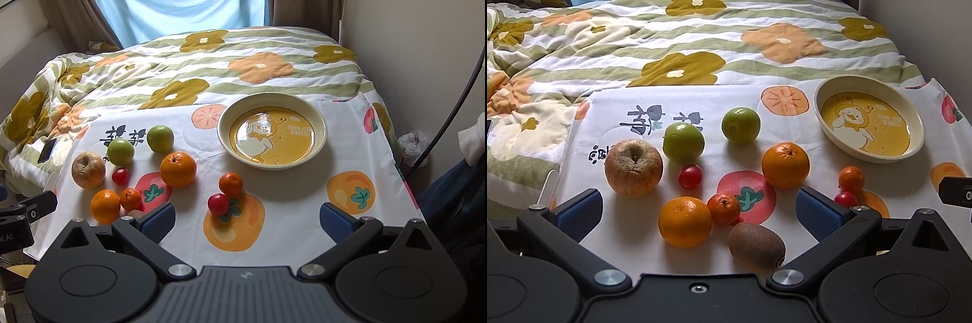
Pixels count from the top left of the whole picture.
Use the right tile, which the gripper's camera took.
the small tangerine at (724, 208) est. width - 3 cm
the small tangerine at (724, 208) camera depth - 32 cm
